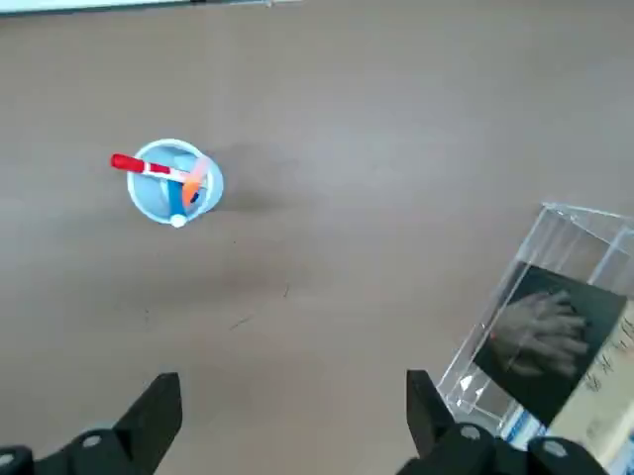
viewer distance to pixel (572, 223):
0.542 meters.
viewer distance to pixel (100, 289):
0.518 meters.
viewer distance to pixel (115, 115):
0.491 meters.
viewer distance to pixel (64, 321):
0.521 meters.
